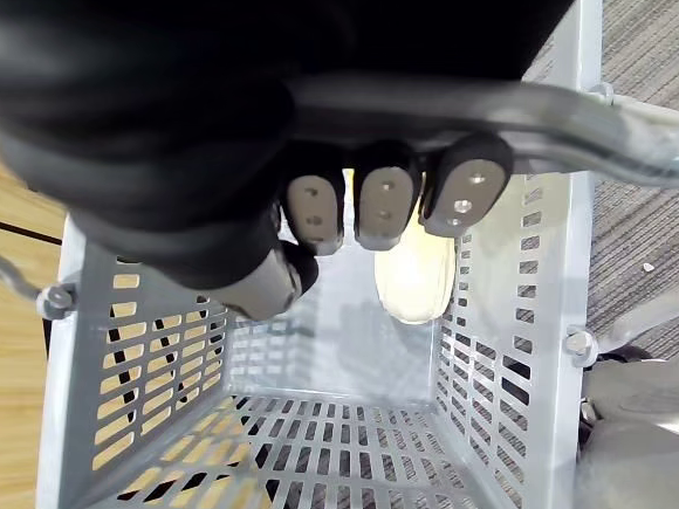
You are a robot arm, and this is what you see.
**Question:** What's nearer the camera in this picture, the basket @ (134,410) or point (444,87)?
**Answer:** Point (444,87).

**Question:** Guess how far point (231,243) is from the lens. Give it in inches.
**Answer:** Roughly 2.7 inches.

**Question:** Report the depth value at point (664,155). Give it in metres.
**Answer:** Roughly 0.072 metres.

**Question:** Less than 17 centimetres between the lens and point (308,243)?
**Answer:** Yes.

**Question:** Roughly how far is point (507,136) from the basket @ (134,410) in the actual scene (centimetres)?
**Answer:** Roughly 25.9 centimetres.

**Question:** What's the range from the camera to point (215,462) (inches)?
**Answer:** Roughly 9.4 inches.

